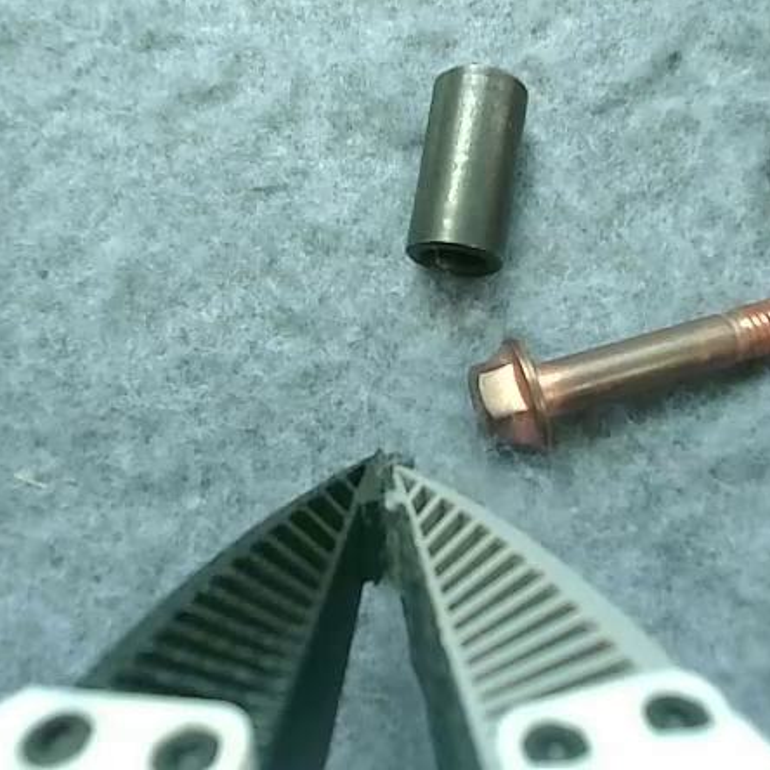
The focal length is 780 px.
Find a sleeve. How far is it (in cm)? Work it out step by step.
Location: (469, 169)
Edge pixels: (451, 271), (487, 65)
Size in pixels = √((487 − 451)² + (271 − 65)²) = 209 px
True size ≈ 3.7 cm
Depth = focal length × true size / size in pixels = 780 × 3.7 / 209 = 13.8 cm
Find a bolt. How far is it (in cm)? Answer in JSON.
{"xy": [673, 356], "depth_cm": 13.3}
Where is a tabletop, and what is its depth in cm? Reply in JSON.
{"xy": [103, 196], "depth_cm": 15.4}
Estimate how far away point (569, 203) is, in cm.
14.9
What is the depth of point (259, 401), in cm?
14.5
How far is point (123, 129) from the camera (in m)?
0.157
